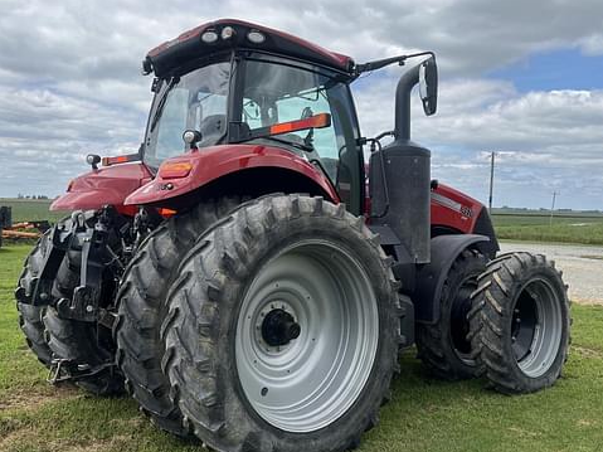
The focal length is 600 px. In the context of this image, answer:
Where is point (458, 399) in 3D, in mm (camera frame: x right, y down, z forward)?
(1219, 1346, 4626)

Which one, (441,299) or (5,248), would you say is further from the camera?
(5,248)

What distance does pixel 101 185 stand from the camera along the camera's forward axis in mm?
4147

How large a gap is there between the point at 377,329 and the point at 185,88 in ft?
7.56

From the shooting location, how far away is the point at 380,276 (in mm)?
3768

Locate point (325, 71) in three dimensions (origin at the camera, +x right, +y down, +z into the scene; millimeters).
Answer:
(188, -1218, 4749)

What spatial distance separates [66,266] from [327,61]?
2.45 m

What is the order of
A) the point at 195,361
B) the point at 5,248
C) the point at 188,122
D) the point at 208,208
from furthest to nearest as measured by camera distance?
1. the point at 5,248
2. the point at 188,122
3. the point at 208,208
4. the point at 195,361

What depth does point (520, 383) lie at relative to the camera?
15.5ft

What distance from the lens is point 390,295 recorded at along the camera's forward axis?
380 centimetres

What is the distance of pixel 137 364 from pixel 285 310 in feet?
3.21

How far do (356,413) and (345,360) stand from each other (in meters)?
0.36

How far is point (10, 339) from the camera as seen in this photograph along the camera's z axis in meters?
6.59

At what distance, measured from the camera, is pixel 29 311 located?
4653mm

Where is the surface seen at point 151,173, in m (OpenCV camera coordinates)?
(-1.13, -0.40, 4.52)

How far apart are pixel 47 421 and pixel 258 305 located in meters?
1.71

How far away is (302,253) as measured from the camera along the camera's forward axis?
3.68 metres

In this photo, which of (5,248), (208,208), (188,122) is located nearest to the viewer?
(208,208)

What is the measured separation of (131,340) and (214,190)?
3.33ft

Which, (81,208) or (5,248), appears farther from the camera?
(5,248)

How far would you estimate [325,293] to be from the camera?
3893 mm

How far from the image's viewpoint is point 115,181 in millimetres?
4190

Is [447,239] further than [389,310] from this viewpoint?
Yes
